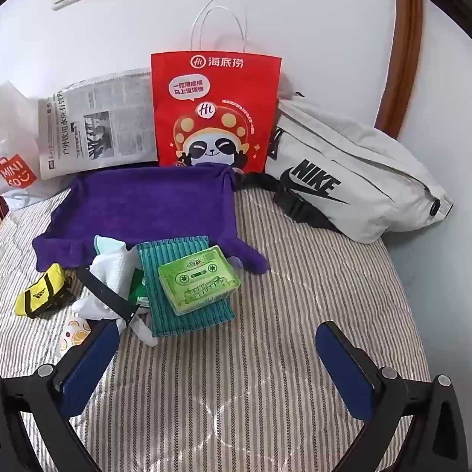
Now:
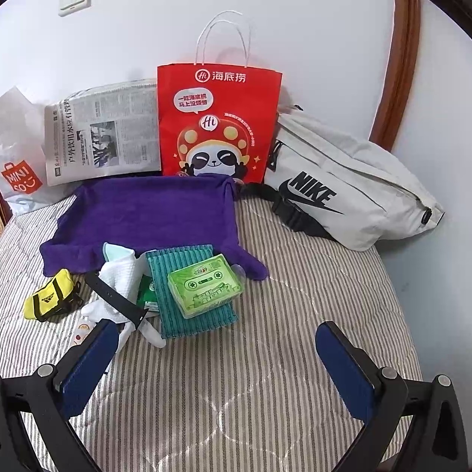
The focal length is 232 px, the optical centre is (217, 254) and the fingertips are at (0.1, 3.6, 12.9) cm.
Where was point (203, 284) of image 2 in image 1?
[196, 277]
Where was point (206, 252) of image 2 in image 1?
[201, 244]
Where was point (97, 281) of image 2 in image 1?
[88, 276]
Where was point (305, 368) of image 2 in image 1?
[308, 368]
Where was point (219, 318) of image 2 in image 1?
[214, 315]
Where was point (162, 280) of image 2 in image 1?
[153, 273]
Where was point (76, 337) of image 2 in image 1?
[66, 334]
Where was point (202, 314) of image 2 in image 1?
[195, 310]
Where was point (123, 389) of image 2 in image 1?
[113, 389]
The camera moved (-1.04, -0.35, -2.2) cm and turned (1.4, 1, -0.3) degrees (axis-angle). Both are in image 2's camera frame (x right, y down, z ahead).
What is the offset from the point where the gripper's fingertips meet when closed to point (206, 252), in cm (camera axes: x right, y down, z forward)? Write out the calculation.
Match in image 1: (201, 244)
Lens distortion: small
Corrected for the turn = (201, 244) rotated by (-1.4, -1, 0.3) degrees = (197, 250)
Parallax in x = 197 - 206 = -9 px, too small to triangulate
Depth by eye ≈ 31.6 cm
Right of the camera = (x - centre x) × depth / focal length = (206 - 217) × 31.6 / 232 = -1.5 cm
Down from the camera = (y - centre y) × depth / focal length = (252 - 254) × 31.6 / 232 = -0.3 cm
Offset = (right, down, depth) - fingertips = (-1.5, -0.3, 31.6) - (0.1, 3.6, 12.9) = (-1.6, -3.9, 18.7) cm
Between the fingers? no
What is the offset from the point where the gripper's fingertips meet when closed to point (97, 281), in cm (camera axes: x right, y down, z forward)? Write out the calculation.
Match in image 1: (88, 276)
Lens distortion: too large to triangulate
Depth by eye ≈ 31.3 cm
Right of the camera ≈ -18.0 cm
Down from the camera ≈ 4.1 cm
Offset = (right, down, depth) - fingertips = (-18.0, 4.1, 31.3) - (0.1, 3.6, 12.9) = (-18.1, 0.5, 18.4) cm
Between the fingers? no
